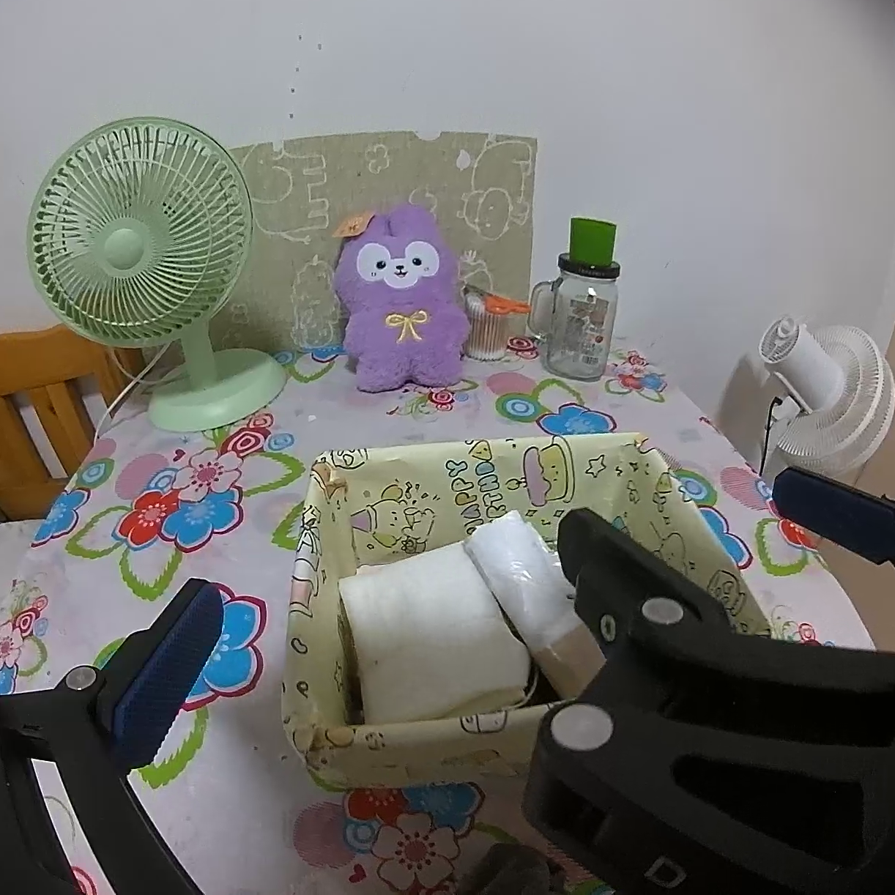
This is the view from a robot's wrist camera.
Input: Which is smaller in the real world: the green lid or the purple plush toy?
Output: green lid
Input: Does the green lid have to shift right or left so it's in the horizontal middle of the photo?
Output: left
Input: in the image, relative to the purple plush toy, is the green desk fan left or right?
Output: left
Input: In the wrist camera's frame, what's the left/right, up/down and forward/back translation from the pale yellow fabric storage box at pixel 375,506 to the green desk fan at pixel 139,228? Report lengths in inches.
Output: left by 7.6, then up by 8.2, then forward by 0.9
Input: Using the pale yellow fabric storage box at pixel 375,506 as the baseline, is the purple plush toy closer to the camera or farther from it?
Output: farther
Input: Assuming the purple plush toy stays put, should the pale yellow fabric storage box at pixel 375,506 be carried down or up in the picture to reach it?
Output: up
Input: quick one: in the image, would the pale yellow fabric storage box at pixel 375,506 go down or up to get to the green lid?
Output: up
